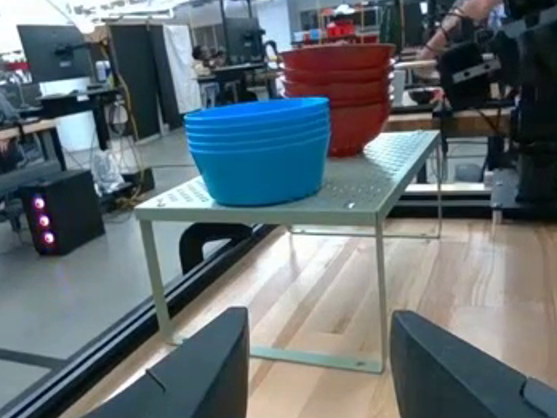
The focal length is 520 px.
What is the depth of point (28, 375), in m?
2.053
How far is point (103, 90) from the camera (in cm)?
428.4
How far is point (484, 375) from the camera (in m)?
0.076
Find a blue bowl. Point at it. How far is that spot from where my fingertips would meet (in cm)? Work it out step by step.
Where the fingertips would meet: at (330, 337), depth: about 11.0 cm
Blue bowl: at (266, 176), depth: about 40.2 cm
Ahead = object depth - fingertip depth = 40.2 - 11.0 = 29.2 cm
Right of the fingertips: about -2.3 cm
Down from the fingertips: about -7.3 cm
Distance = sqrt(ahead^2 + right^2 + down^2) = sqrt(29.2^2 + (-2.3)^2 + (-7.3)^2) = 30.2 cm
